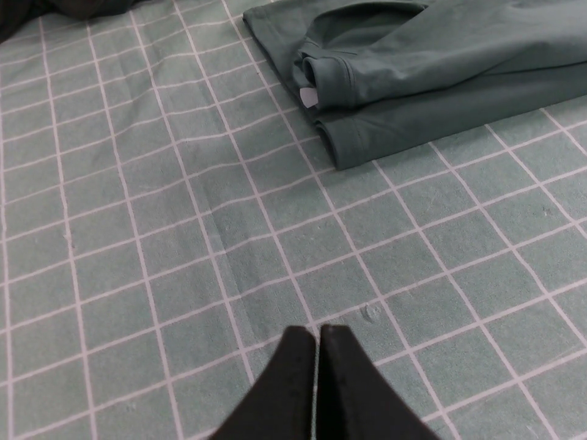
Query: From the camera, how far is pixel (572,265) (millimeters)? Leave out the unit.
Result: 355
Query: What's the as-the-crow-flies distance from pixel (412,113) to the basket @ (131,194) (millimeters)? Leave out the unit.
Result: no basket visible
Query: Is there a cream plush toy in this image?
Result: no
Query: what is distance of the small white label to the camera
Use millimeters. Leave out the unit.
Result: 441
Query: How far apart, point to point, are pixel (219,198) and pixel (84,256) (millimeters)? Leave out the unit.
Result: 107
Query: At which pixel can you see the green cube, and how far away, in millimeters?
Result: green cube not visible
